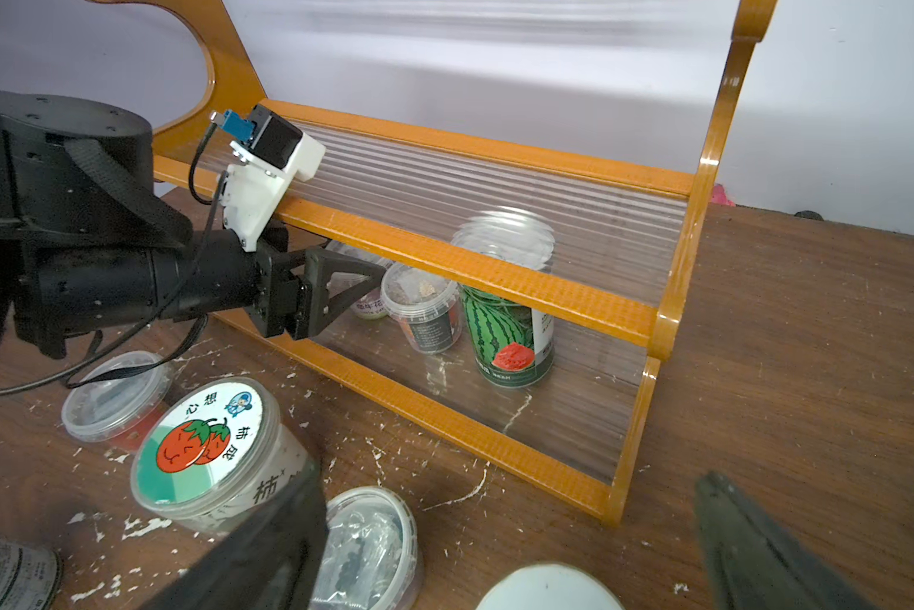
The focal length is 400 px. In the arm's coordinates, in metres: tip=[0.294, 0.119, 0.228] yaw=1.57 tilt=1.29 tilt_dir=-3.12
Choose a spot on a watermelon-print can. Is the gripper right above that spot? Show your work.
Watermelon-print can: at (508, 234)
Where the gripper would land: (527, 605)
Offset right in the image ~ -0.004 m
Offset up in the image ~ 0.178 m
Image right, in the arm's axes = (cos(yaw), sin(yaw)) = (cos(1.57), sin(1.57)) = (0.001, 1.000)
Image up, in the arm's axes = (-sin(yaw), cos(yaw)) = (-1.000, 0.001)
Move = offset right * image right + offset up * image up = -0.004 * (0.001, 1.000) + 0.178 * (-1.000, 0.001) = (-0.178, -0.004) m
Target = tip + move = (0.294, 0.119) + (-0.178, -0.004) = (0.116, 0.115) m
Distance to move = sqrt((-0.178)**2 + (-0.004)**2) = 0.178 m
Lined up (within 0.02 m)? 0.178 >= 0.02, so no
